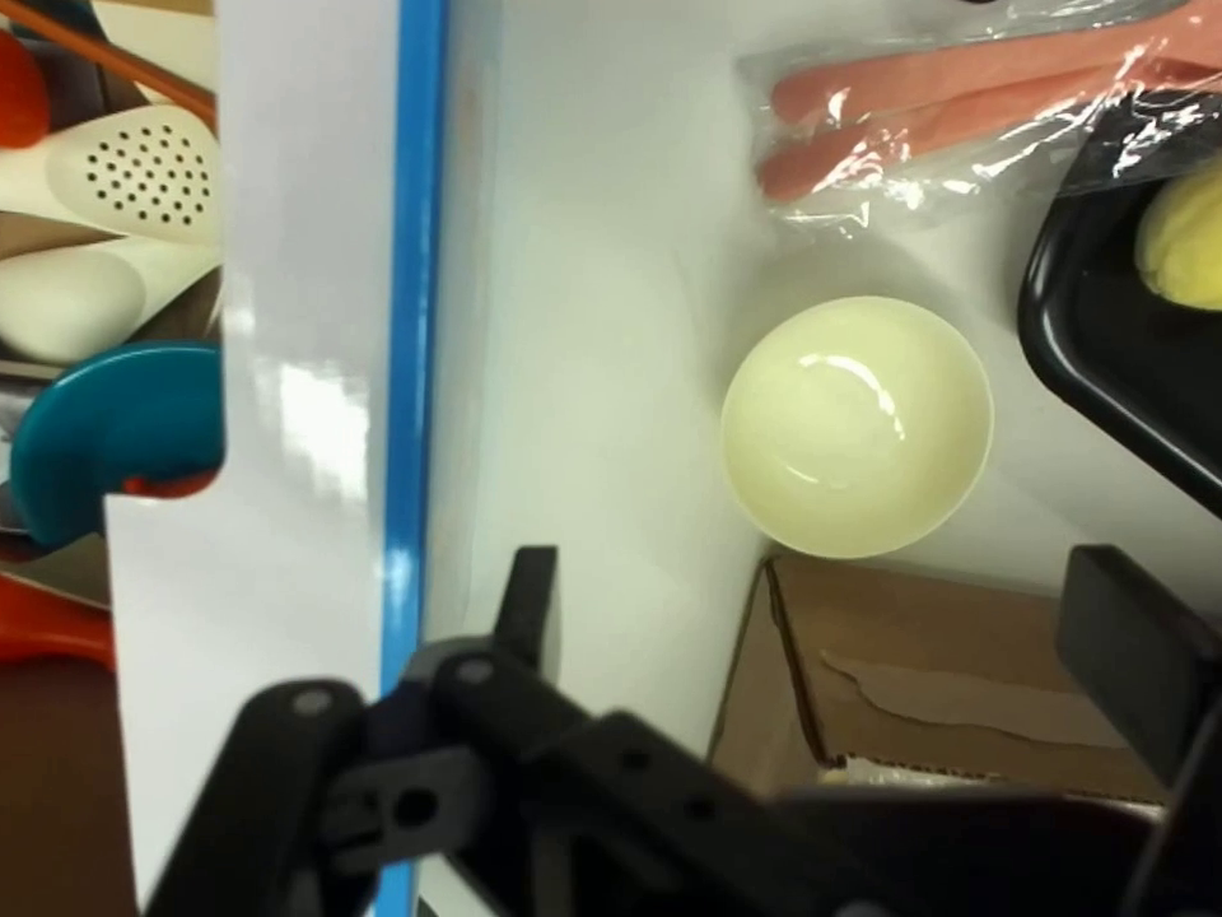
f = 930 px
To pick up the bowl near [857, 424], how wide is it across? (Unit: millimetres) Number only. 84
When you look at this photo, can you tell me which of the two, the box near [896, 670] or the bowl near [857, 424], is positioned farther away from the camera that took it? bowl
